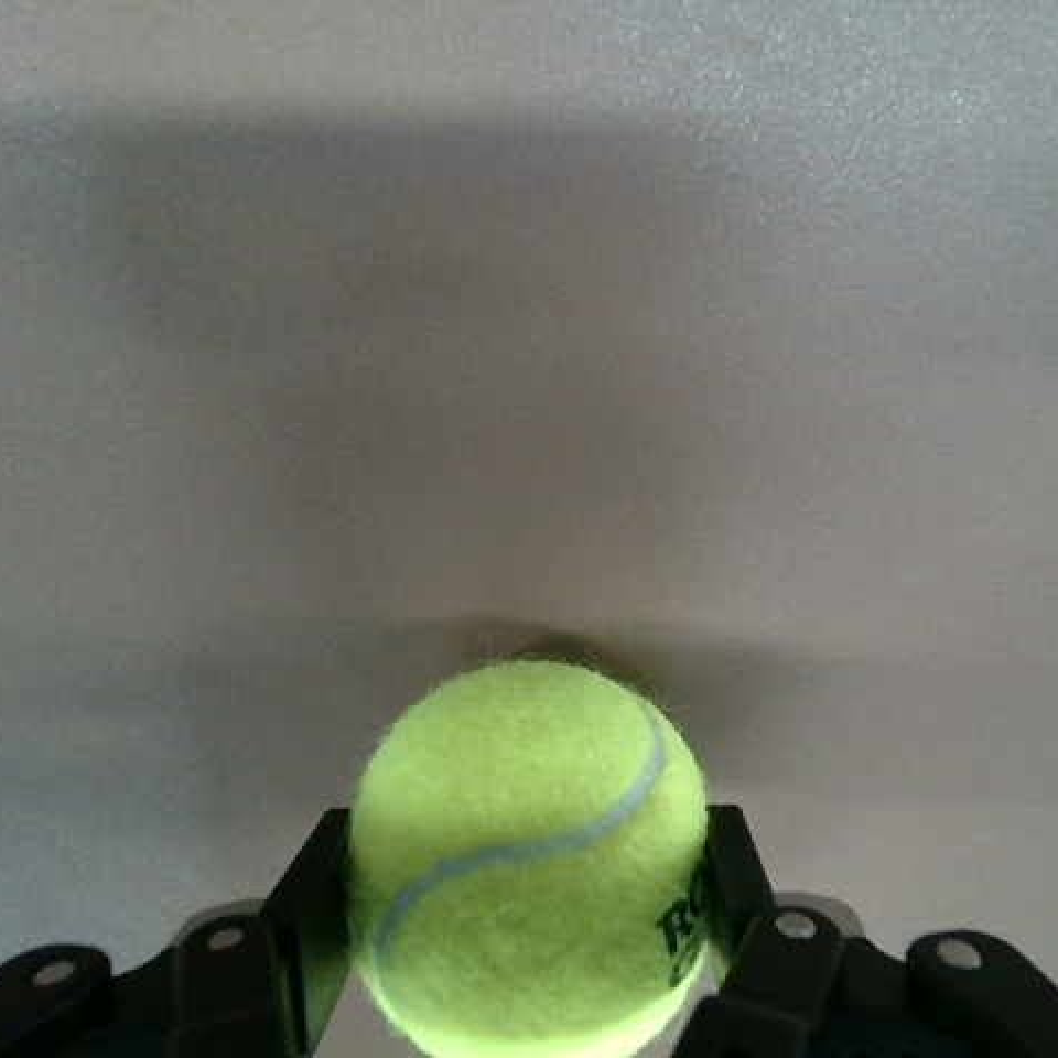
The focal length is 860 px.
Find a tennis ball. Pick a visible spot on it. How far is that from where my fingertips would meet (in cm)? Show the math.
Where the fingertips would meet: pixel (532, 843), depth ≈ 16.4 cm
Tennis ball: pixel (527, 832), depth ≈ 12.0 cm
Ahead = object depth - fingertip depth = 12.0 - 16.4 = -4.4 cm
Right of the fingertips ≈ 0.2 cm
Down from the fingertips ≈ -1.7 cm
Distance = √(ahead² + right² + down²) = √((-4.4)² + 0.2² + (-1.7)²) = 4.7 cm
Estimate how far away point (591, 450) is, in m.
0.15
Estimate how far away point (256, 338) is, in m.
0.14
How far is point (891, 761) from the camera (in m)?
0.18
